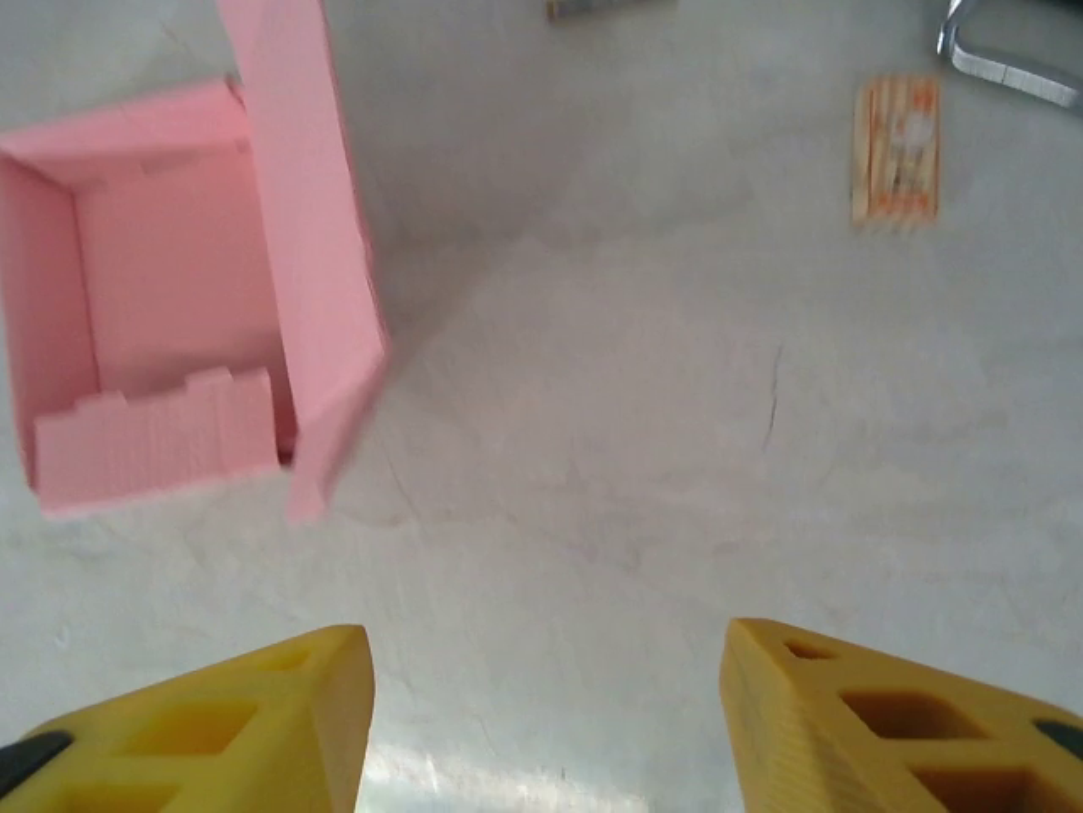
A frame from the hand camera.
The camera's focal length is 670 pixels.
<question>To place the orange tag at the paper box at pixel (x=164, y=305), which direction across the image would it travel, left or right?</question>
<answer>left</answer>
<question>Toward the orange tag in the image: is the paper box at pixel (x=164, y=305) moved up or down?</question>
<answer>up</answer>
